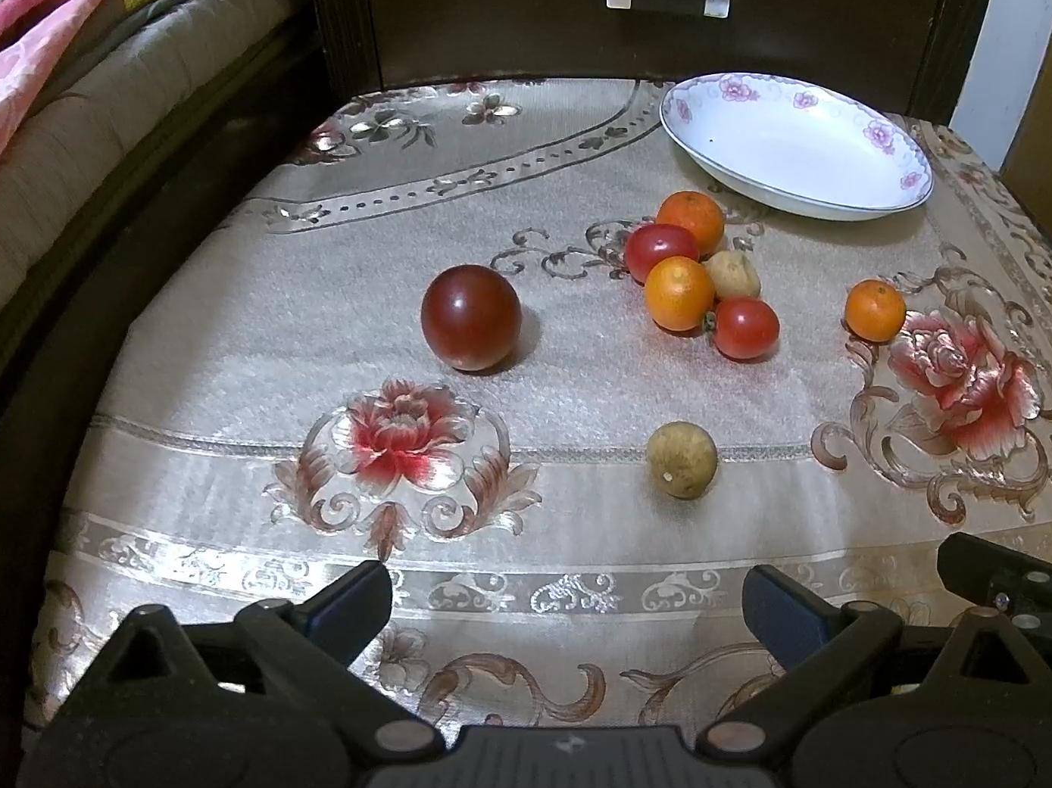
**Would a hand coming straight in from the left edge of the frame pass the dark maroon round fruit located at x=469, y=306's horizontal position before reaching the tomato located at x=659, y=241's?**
yes

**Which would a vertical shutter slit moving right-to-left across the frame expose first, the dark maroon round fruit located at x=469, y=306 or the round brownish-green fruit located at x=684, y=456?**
the round brownish-green fruit

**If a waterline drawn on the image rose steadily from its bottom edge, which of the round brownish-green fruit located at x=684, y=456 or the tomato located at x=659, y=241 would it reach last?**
the tomato

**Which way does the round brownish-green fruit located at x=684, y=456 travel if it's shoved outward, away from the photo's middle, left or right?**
right

